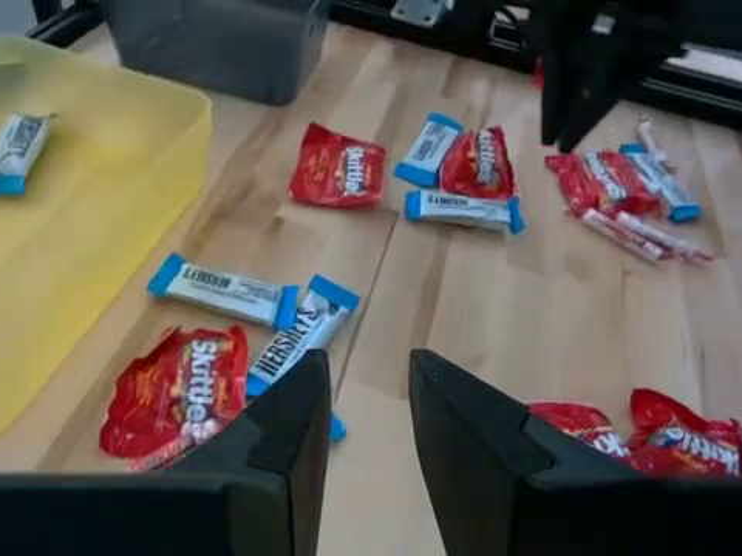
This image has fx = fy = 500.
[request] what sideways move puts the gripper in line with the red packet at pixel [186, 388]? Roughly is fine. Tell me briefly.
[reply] For the red packet at pixel [186, 388]: 0.09 meters left.
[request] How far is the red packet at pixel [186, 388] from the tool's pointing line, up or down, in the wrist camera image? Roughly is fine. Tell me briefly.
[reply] About 0.09 meters down.
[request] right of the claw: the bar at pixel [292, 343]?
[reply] nope
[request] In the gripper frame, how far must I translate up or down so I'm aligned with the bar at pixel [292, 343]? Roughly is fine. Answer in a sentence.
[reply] For the arm to point straight at the bar at pixel [292, 343], its up/down shift in gripper coordinates is 0.08 meters down.
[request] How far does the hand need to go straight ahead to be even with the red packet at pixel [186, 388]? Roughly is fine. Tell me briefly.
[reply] 0.14 meters in the pointing direction.
